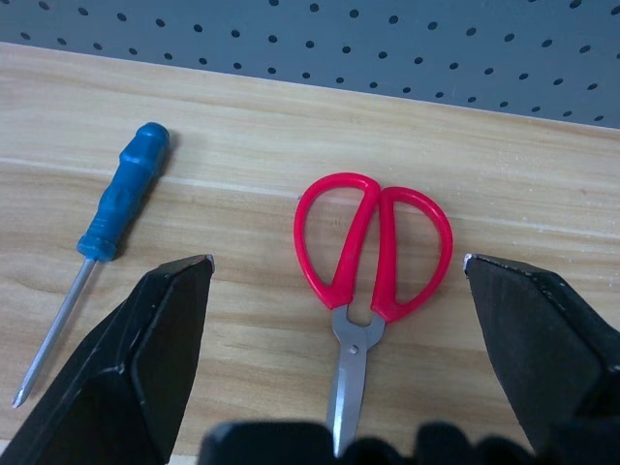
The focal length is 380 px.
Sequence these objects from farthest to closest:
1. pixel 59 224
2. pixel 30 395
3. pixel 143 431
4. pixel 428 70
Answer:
pixel 428 70 → pixel 59 224 → pixel 30 395 → pixel 143 431

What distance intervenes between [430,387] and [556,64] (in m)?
0.213

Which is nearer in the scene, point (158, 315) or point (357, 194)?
point (158, 315)

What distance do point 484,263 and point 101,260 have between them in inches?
6.92

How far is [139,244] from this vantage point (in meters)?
0.200

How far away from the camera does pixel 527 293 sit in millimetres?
76

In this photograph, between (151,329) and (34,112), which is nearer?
(151,329)

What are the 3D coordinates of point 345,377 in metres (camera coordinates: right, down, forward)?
(0.016, 0.063, 0.168)

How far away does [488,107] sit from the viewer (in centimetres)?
26.7

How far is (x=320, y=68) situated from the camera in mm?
254

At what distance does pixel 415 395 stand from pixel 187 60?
0.249 m

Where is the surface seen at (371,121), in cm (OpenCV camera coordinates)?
(4.2, -7.5, 25.4)

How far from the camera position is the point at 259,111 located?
251mm

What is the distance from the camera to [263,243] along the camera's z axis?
20.5 centimetres

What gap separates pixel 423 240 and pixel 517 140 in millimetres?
114

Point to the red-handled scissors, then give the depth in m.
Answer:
(367, 271), 0.200 m

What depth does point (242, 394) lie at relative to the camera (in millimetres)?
169

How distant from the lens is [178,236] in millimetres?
204

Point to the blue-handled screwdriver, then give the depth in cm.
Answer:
(102, 238), 18.4 cm
